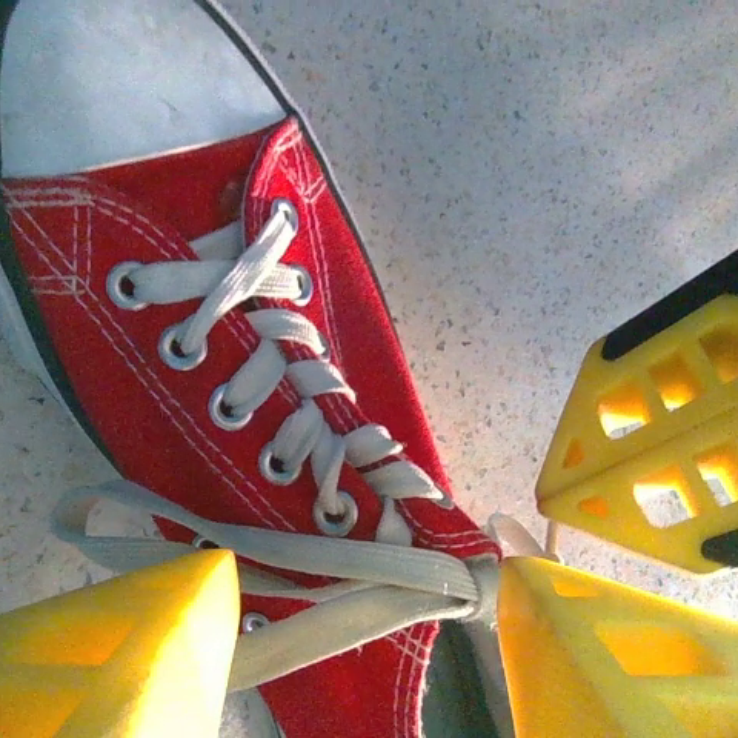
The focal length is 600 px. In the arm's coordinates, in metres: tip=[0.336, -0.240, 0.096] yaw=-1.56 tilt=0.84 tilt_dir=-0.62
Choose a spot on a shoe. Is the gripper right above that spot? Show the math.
Shoe: at (172, 265)
Where the gripper would land: (298, 566)
Error right in the image ≈ -0.023 m
Error up in the image ≈ 0.059 m
Image right, in the arm's axes = (cos(yaw), sin(yaw)) = (cos(-1.56), sin(-1.56)) = (0.011, -1.000)
Image up, in the arm's axes = (-sin(yaw), cos(yaw)) = (1.000, 0.011)
Move = error right × image right + error up × image up = -0.023 × (0.011, -1.000) + 0.059 × (1.000, 0.011) = (0.059, 0.024) m
Goal = tip + move = (0.336, -0.240) + (0.059, 0.024) = (0.395, -0.216) m
Distance to move = √(0.059² + 0.024²) = 0.064 m
Lined up (within 0.02 m)? 0.064 ≥ 0.02, so no
